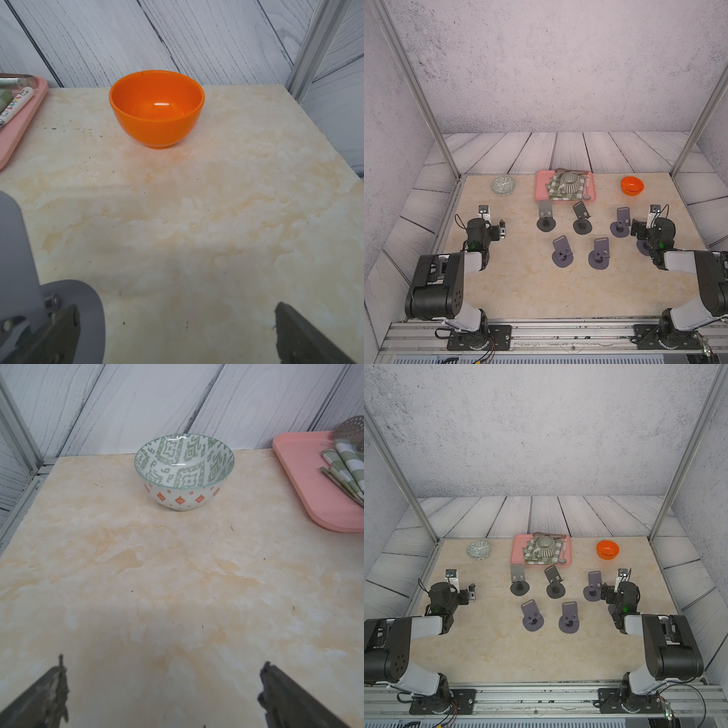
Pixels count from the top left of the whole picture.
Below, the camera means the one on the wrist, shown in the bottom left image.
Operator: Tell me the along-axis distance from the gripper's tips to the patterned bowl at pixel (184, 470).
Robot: 29.0 centimeters
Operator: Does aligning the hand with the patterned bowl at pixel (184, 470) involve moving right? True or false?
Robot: true
